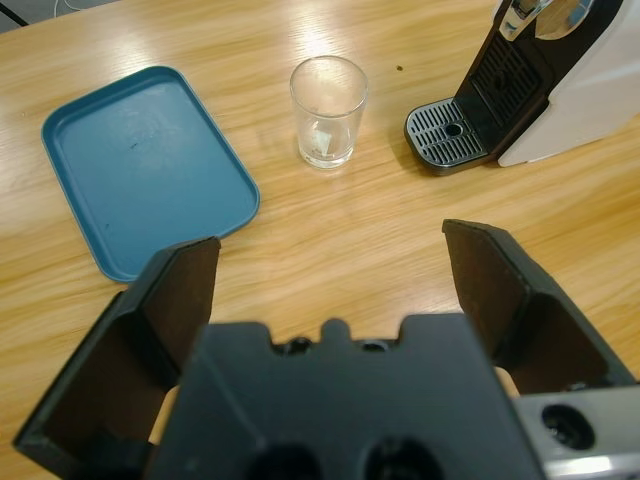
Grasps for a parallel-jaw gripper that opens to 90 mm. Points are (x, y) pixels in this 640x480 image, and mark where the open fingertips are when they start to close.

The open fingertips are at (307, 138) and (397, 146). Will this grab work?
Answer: No

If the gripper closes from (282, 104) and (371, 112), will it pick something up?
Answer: Yes

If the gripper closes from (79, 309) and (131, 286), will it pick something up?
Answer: No

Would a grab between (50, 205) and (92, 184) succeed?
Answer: Yes

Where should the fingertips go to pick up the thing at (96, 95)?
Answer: [[45, 197], [91, 178]]

